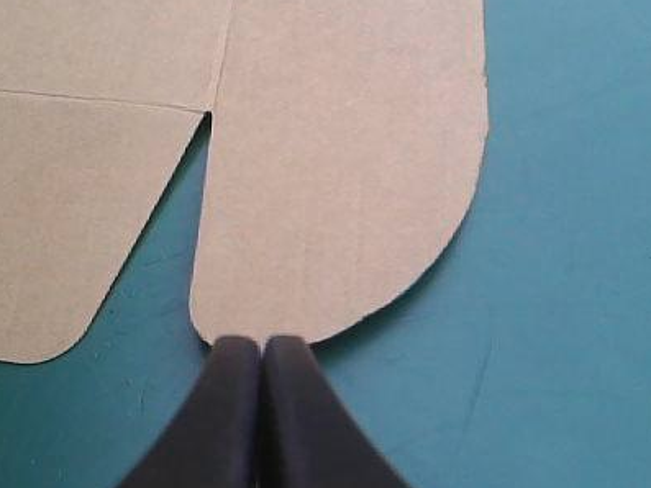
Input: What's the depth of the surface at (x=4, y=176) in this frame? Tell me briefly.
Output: From the lens, the surface at (x=4, y=176) is about 26.3 centimeters away.
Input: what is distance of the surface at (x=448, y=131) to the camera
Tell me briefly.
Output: The camera sees the surface at (x=448, y=131) at a depth of 27.9 centimeters.
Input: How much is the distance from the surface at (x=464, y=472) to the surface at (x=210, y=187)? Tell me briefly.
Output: The surface at (x=464, y=472) and the surface at (x=210, y=187) sit about 11.5 centimeters from each other.
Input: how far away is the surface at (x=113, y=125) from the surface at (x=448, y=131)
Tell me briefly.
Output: The 3D distance between the surface at (x=448, y=131) and the surface at (x=113, y=125) comes to 11.5 centimeters.
